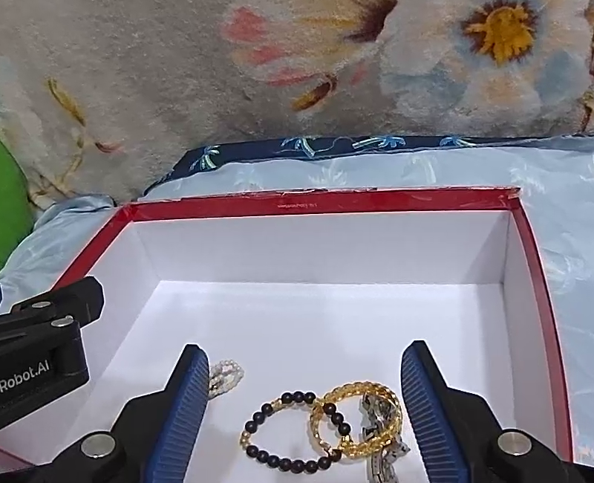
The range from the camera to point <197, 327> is 37.8 centimeters.
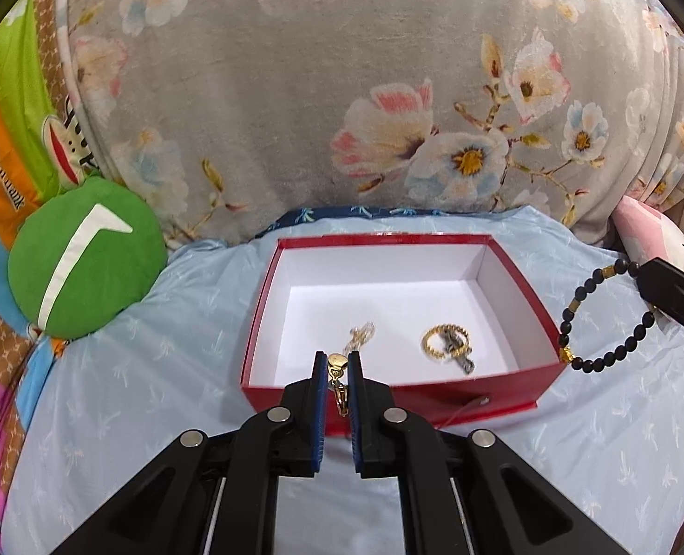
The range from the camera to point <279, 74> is 34.2 centimeters.
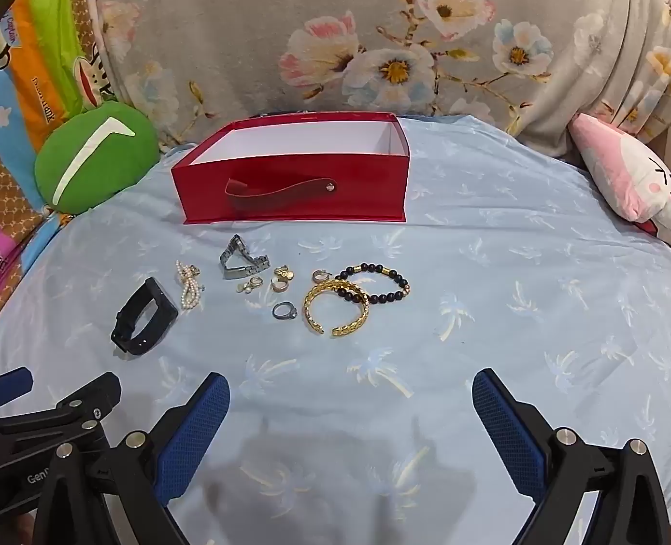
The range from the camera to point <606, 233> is 37.9 centimeters.
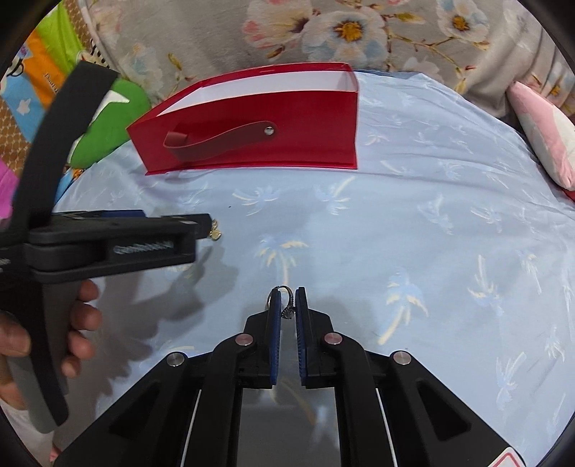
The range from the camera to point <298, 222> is 19.6 centimeters.
